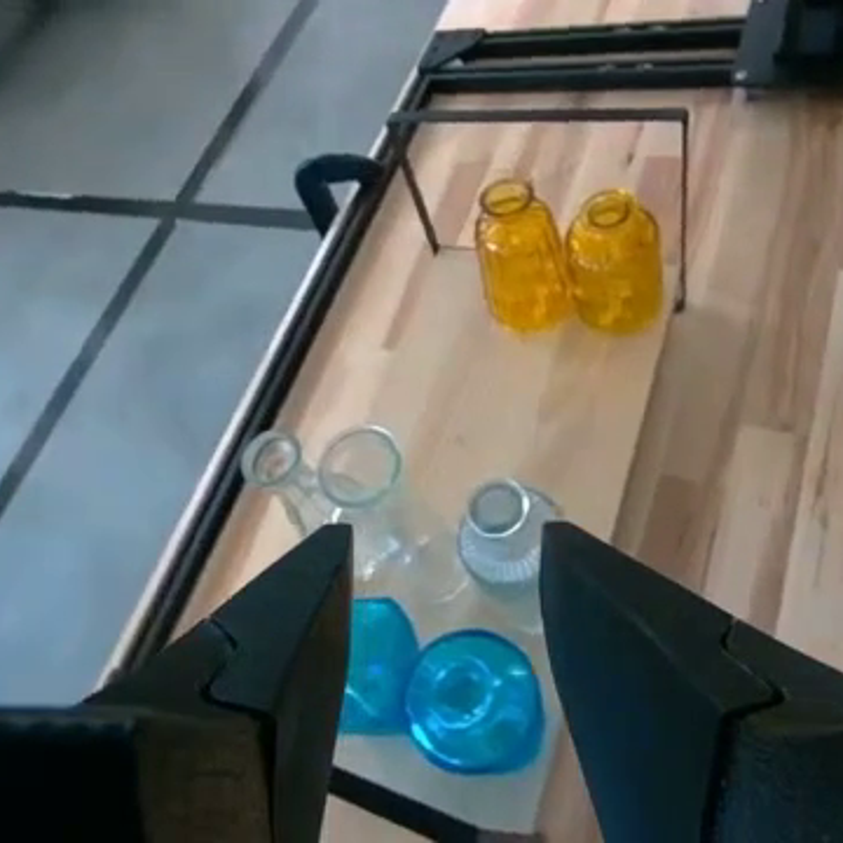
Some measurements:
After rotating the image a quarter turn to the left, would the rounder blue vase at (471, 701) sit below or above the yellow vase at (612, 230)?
below

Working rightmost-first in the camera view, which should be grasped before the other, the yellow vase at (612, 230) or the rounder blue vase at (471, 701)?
the yellow vase

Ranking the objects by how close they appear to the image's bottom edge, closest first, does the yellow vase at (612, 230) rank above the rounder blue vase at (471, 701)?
no

